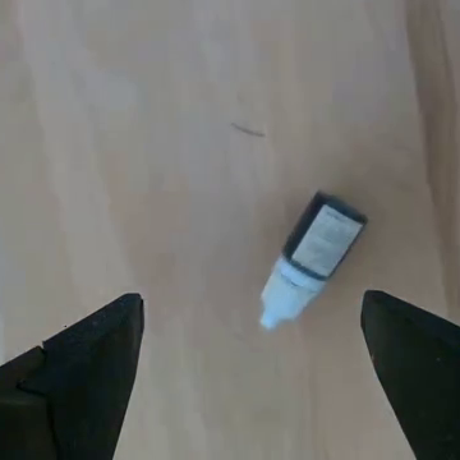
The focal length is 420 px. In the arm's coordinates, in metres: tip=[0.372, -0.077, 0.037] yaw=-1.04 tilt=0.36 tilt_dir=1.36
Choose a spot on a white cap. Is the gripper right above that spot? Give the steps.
White cap: at (293, 288)
Going straight down, the gripper lands at: (267, 282)
Offset right in the picture ≈ 0.009 m
Offset up in the picture ≈ -0.001 m
Picture right, in the arm's axes = (cos(yaw), sin(yaw)) = (cos(-1.04), sin(-1.04)) = (0.506, -0.862)
Picture up, in the arm's axes = (-sin(yaw), cos(yaw)) = (0.862, 0.506)
Move = offset right × picture right + offset up × picture up = 0.009 × (0.506, -0.862) + (-0.001) × (0.862, 0.506) = (0.004, -0.008) m
Goal = tip + move = (0.372, -0.077) + (0.004, -0.008) = (0.376, -0.085) m
Length of the move = √(0.004² + (-0.008)²) = 0.009 m
Lined up (within 0.02 m)? 0.009 < 0.02, so yes
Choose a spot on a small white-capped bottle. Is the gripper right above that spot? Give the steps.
Small white-capped bottle: at (330, 225)
Going straight down, the gripper lands at: (267, 282)
Offset right in the picture ≈ 0.020 m
Offset up in the picture ≈ 0.020 m
Picture right, in the arm's axes = (cos(yaw), sin(yaw)) = (cos(-1.04), sin(-1.04)) = (0.506, -0.862)
Picture up, in the arm's axes = (-sin(yaw), cos(yaw)) = (0.862, 0.506)
Move = offset right × picture right + offset up × picture up = 0.020 × (0.506, -0.862) + 0.020 × (0.862, 0.506) = (0.027, -0.007) m
Goal = tip + move = (0.372, -0.077) + (0.027, -0.007) = (0.399, -0.084) m
Length of the move = √(0.027² + (-0.007)²) = 0.028 m
Lined up (within 0.02 m)? 0.028 ≥ 0.02, so no
